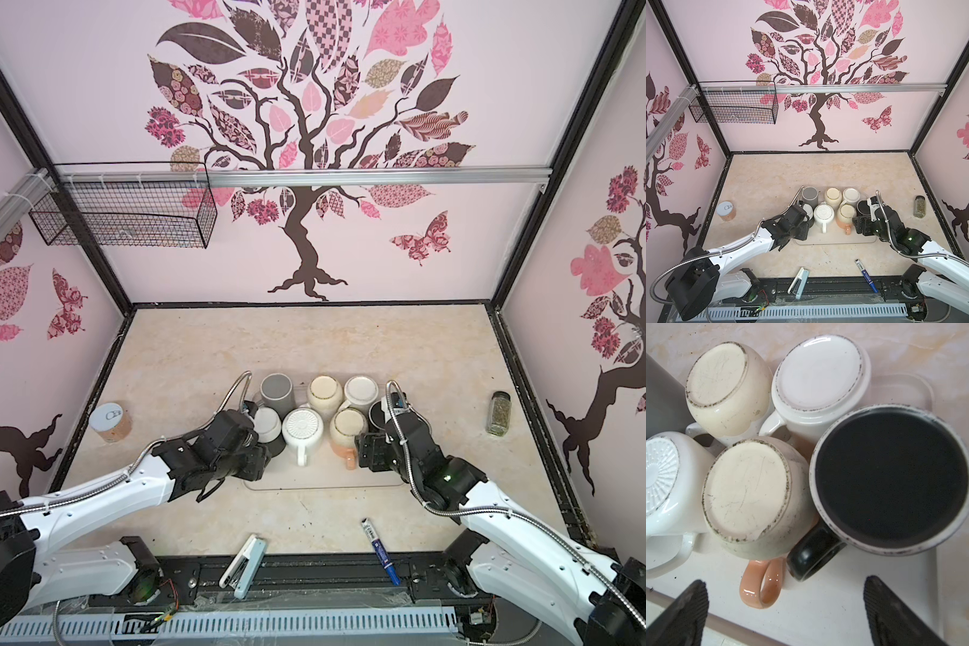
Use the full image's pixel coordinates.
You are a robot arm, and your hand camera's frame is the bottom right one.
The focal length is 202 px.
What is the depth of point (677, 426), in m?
0.241
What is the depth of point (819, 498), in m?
0.115
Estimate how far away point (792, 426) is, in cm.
17.1
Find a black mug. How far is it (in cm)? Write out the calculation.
Pixel: (891, 476)
Edge pixels: (855, 411), (890, 555)
Apparent span = √((890 - 855)² + (555 - 411)²) = 148 px
True span ≈ 7.7 cm
Distance from the camera = focal length · true span / apparent span = 202 · 7.7 / 148 = 10.5 cm
